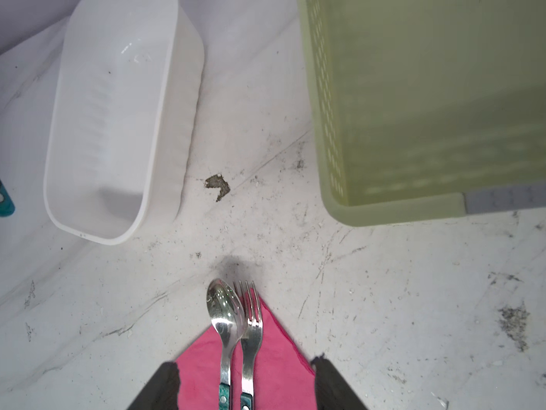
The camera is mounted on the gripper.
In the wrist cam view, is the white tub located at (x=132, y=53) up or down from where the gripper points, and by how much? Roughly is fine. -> In the end effector's frame, the white tub located at (x=132, y=53)'s up/down displacement from the approach line is 119 mm up.
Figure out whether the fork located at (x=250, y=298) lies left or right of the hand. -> To center on the fork located at (x=250, y=298), the arm must translate right.
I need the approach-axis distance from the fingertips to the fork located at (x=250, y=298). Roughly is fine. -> The remaining forward travel before the fingers are even with the fork located at (x=250, y=298) is 133 mm.
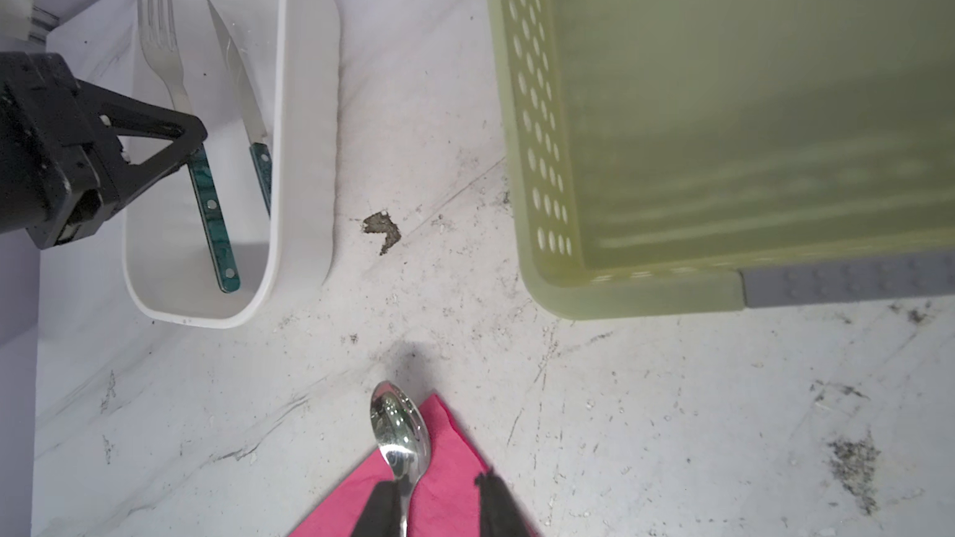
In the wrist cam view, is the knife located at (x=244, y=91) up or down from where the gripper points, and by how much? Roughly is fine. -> In the end effector's frame, the knife located at (x=244, y=91)'s up/down displacement from the approach line is 50 mm up.
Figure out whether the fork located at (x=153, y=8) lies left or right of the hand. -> To center on the fork located at (x=153, y=8), the arm must translate left.
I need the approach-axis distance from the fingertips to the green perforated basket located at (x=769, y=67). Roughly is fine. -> The remaining forward travel before the fingers are even with the green perforated basket located at (x=769, y=67) is 138 mm.
